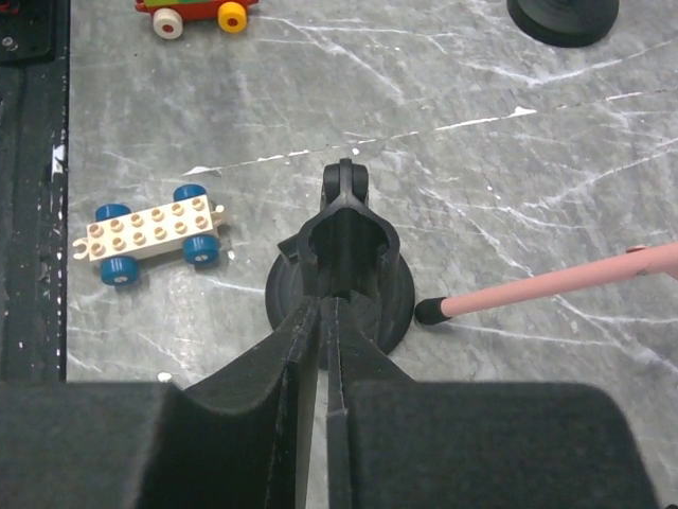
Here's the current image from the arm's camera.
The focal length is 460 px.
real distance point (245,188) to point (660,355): 35.7 cm.
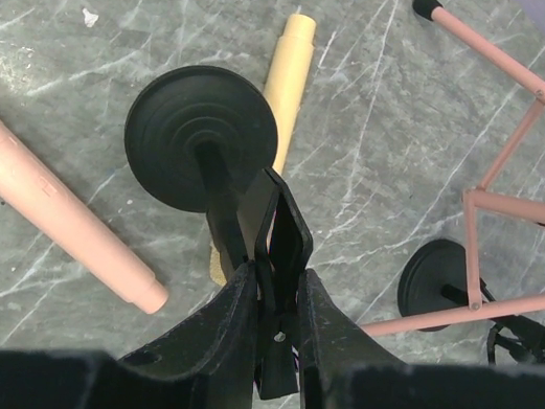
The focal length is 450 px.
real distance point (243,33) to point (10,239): 23.9 cm.
